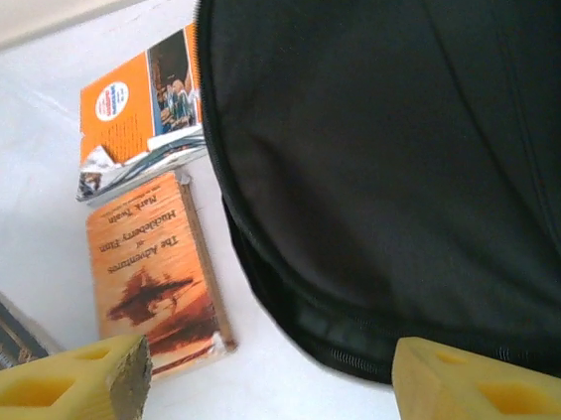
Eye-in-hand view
**Question:** Checking: how far is the spot at pixel x=380, y=25 from my camera right now?
**Answer:** 9.0 in

**Question:** How far do you reckon the spot at pixel x=232, y=143 is from the spot at pixel x=348, y=142?
**Answer:** 2.7 in

**Question:** Can you tell how far the spot at pixel x=238, y=98 is from the camera?
**Answer:** 9.2 in

**Question:** Looking from the camera, how much further away is the spot at pixel x=47, y=212 than the spot at pixel x=446, y=382?
**Answer:** 14.7 in

**Question:** Give the depth of the spot at pixel x=348, y=142 relative to the camera.
**Answer:** 9.1 in

**Question:** The spot at pixel x=86, y=178 or the spot at pixel x=232, y=143, farther from camera?
**Answer:** the spot at pixel x=86, y=178

